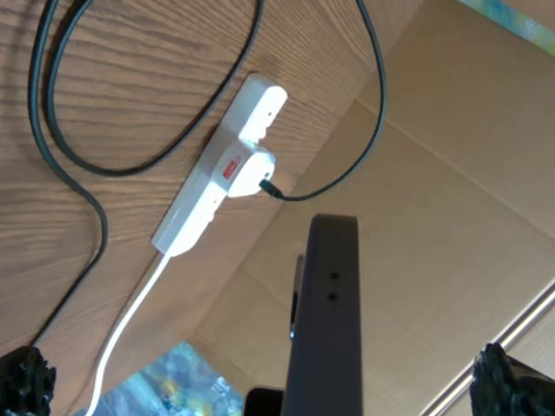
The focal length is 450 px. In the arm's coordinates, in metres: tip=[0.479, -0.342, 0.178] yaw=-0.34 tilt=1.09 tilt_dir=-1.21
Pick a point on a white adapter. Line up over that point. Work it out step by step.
White adapter: pixel (236, 163)
Spot straight below the gripper: left of the picture
Error right in the picture ≈ 0.126 m
Error up in the picture ≈ -0.263 m
Picture right, in the arm's axes = (cos(yaw), sin(yaw)) = (cos(-0.34), sin(-0.34)) = (0.943, -0.333)
Picture up, in the arm's axes = (-sin(yaw), cos(yaw)) = (0.333, 0.943)
Move = error right × picture right + error up × picture up = 0.126 × (0.943, -0.333) + (-0.263) × (0.333, 0.943) = (0.031, -0.290) m
Goal = tip + move = (0.479, -0.342) + (0.031, -0.290) = (0.510, -0.632) m
Length of the move = √(0.031² + (-0.290)²) = 0.292 m
Already lined up (within 0.02 m)? 0.292 ≥ 0.02, so no
